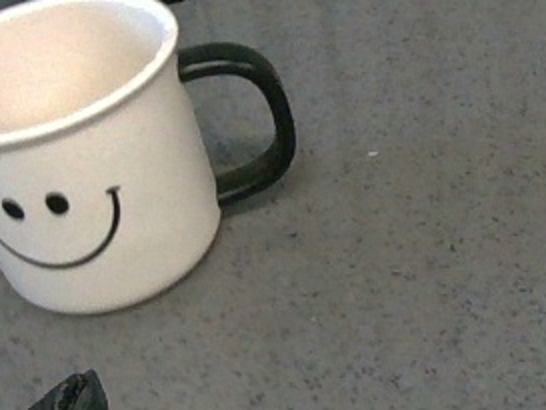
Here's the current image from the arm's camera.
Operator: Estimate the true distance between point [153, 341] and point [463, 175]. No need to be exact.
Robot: Looks like 14 centimetres.
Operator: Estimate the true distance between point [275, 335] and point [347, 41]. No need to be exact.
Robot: Looks like 20 centimetres.
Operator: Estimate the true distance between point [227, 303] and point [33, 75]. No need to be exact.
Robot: Looks like 11 centimetres.
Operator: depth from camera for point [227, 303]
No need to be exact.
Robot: Around 29 centimetres.
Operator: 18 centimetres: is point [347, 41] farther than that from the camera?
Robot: Yes.
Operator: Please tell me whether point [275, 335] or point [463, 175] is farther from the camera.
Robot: Point [463, 175].
